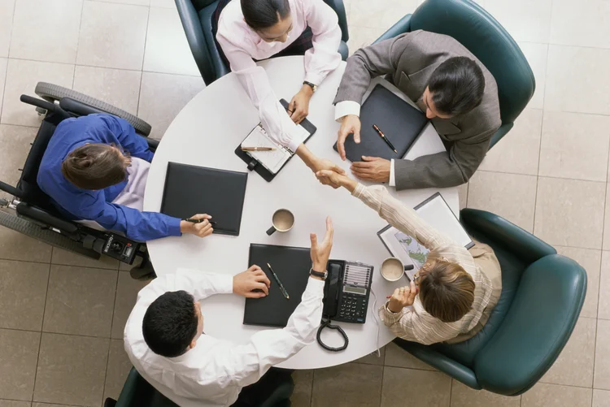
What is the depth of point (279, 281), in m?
1.977
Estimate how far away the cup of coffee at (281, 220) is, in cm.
198.4
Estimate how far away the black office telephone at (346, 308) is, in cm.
195.7
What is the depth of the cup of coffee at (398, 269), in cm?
197.6
